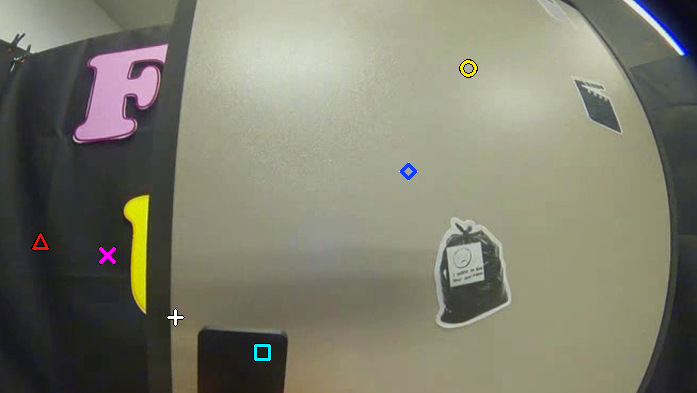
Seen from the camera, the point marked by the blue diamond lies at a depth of 146 millimetres.
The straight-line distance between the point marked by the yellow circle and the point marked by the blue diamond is 84 millimetres.
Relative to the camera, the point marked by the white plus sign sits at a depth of 115 millimetres.
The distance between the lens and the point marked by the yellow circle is 169 millimetres.
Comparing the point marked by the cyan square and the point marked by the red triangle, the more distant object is the point marked by the red triangle.
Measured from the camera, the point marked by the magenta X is 667 millimetres away.
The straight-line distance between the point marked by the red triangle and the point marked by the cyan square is 891 millimetres.
